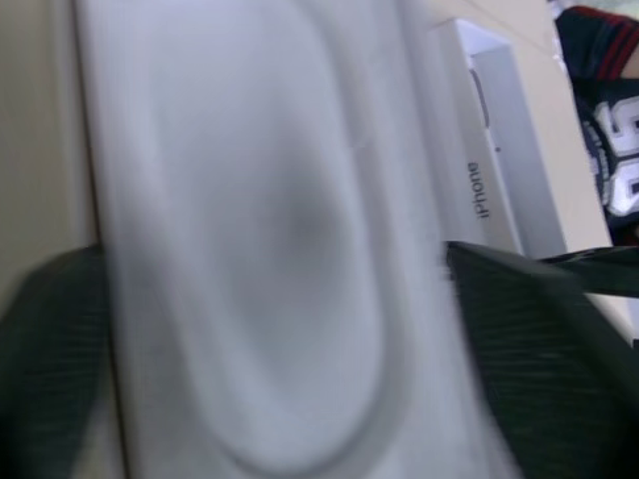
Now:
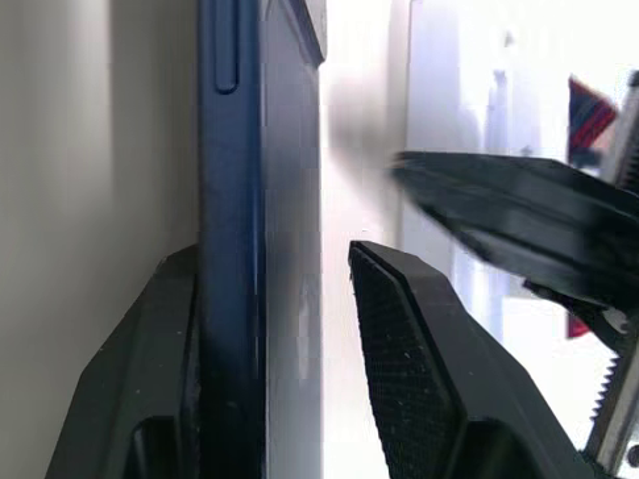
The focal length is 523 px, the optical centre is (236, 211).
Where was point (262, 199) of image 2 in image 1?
moved
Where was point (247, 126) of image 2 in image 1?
moved
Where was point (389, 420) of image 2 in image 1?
on the gripper
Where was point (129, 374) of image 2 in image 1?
on the gripper
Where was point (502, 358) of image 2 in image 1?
on the gripper
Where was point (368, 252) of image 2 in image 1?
on the gripper
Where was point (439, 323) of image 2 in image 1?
on the gripper
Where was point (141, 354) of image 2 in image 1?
on the gripper
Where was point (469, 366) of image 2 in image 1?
on the gripper
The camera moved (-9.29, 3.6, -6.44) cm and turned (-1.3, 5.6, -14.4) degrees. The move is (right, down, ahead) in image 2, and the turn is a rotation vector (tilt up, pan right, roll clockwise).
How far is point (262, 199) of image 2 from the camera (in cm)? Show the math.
Same point in image 1: it moved, so can't triangulate
Depth ≈ 6.8 cm
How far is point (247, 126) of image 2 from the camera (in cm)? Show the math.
Same point in image 1: it moved, so can't triangulate
Depth ≈ 6.7 cm
